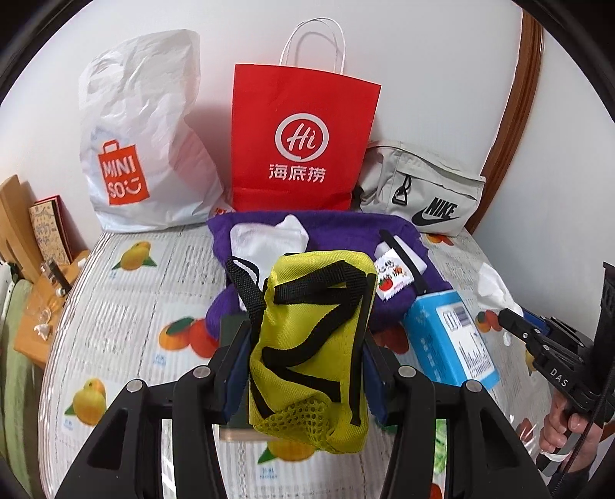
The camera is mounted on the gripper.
Q: Which one's nearer, the orange logo at column 124, row 174 or point column 497, row 331? Answer in JSON.
A: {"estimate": "orange logo at column 124, row 174"}
Q: Ranking point column 366, row 270 and the flat light blue carton at column 449, row 338 by distance from the camera, which comes out farther? Answer in JSON.
A: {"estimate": "flat light blue carton at column 449, row 338"}
Q: Guess how far point column 259, row 315 is from the lens. [cm] Answer in JSON.
A: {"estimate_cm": 10.9}
Q: For this image, determine the depth of point column 357, row 261. [cm] Answer in JSON.
A: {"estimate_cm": 10.8}
